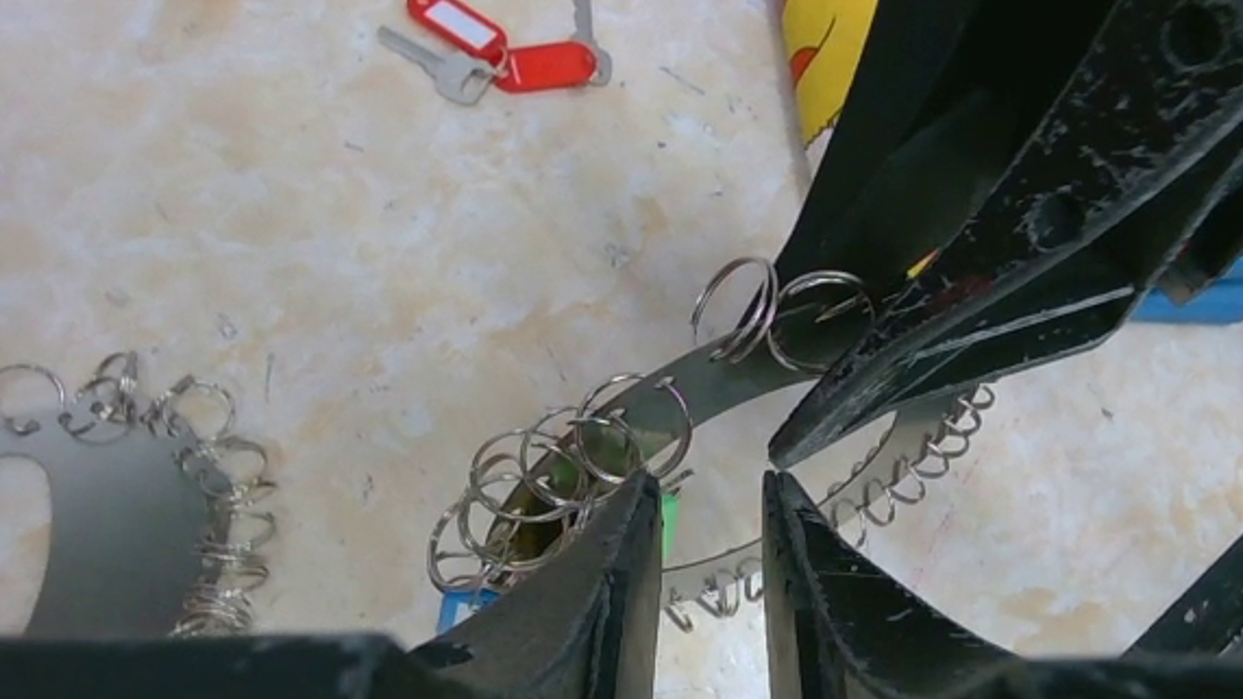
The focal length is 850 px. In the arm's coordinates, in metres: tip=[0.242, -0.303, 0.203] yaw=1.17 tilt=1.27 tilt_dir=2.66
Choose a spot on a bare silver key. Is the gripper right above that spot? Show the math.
Bare silver key: at (582, 35)
Spot straight below the gripper: (588, 618)
Offset right in the picture ≈ -0.020 m
Offset up in the picture ≈ 0.262 m
Picture right, in the arm's axes = (cos(yaw), sin(yaw)) = (cos(1.17), sin(1.17)) = (0.390, 0.921)
Picture up, in the arm's axes = (-sin(yaw), cos(yaw)) = (-0.921, 0.390)
Move = offset right · picture right + offset up · picture up = -0.020 · (0.390, 0.921) + 0.262 · (-0.921, 0.390) = (-0.249, 0.084) m
New position = tip + move = (0.242, -0.303) + (-0.249, 0.084) = (-0.007, -0.219) m
Length of the move = √((-0.249)² + 0.084²) = 0.263 m
Lined up (within 0.02 m)? 0.263 ≥ 0.02, so no
